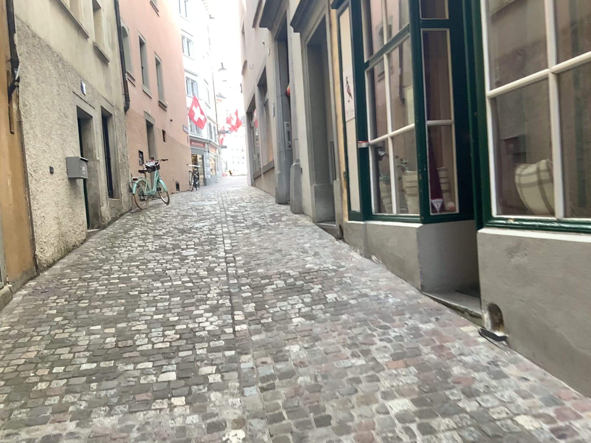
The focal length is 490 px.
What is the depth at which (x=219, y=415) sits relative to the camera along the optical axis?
2.38m

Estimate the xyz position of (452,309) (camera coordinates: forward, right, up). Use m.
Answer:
(3.54, 1.16, -0.63)

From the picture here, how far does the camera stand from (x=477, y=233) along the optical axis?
3.03 m

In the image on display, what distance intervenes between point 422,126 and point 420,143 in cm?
13

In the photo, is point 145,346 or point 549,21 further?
point 145,346

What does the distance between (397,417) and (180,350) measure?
1527 mm

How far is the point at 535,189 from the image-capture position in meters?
2.67

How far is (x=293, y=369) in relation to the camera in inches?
110

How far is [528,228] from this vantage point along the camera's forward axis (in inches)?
103

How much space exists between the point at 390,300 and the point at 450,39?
2122 mm

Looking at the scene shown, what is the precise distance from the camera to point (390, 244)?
454 cm

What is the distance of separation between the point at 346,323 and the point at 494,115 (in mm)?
1640

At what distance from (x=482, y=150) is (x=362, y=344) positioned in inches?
55.5

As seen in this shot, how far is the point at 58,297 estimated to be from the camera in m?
4.54

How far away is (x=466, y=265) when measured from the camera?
4.02 metres

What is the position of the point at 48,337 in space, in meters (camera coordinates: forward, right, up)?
(3.53, -1.73, -0.83)

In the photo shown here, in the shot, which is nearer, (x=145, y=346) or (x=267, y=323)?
(x=145, y=346)

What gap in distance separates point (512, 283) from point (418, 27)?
7.34 ft

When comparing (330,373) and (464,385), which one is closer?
(464,385)

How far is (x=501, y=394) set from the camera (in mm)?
2334

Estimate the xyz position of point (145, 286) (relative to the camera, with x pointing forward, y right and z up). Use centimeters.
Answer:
(471, -139, -62)

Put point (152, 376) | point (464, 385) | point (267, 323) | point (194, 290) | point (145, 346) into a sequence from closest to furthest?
point (464, 385) < point (152, 376) < point (145, 346) < point (267, 323) < point (194, 290)

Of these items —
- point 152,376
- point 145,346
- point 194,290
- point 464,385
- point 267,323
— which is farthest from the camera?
point 194,290
